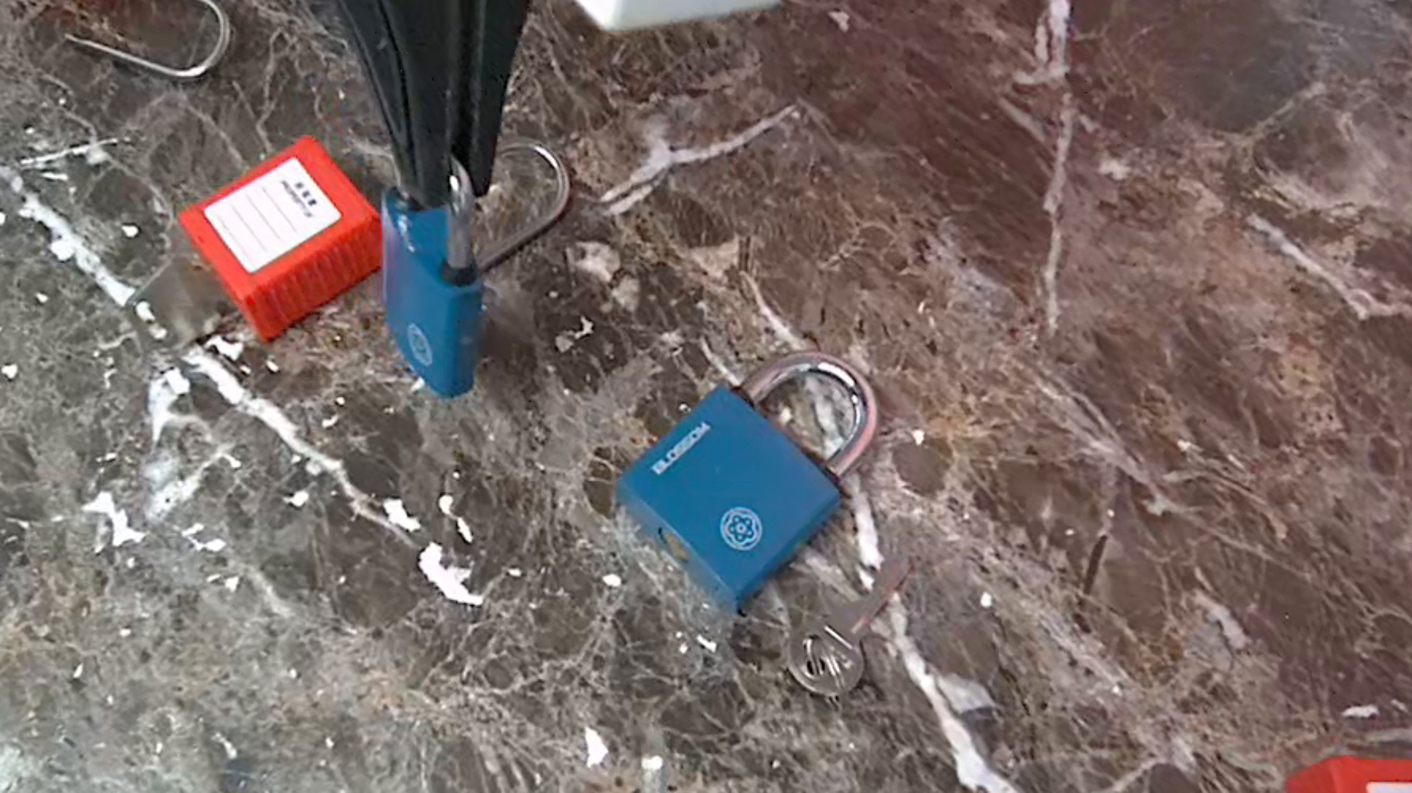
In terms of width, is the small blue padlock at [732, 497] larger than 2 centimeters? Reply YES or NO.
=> YES
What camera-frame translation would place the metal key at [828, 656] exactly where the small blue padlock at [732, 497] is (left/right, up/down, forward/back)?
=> left: 2.3 centimeters; up: 3.6 centimeters; forward: 0.5 centimeters
